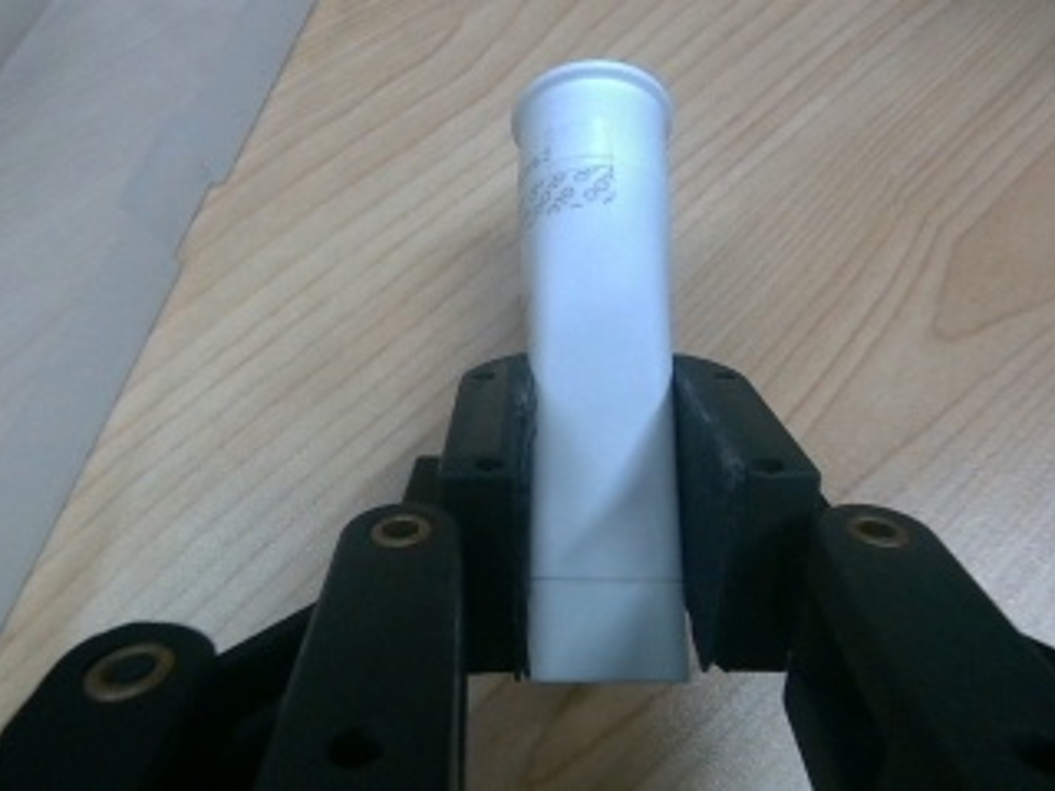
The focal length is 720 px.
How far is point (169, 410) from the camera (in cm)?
13.4
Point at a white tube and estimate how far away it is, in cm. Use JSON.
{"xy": [595, 331], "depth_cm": 9.4}
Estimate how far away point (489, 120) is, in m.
0.161
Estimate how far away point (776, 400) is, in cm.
13.2
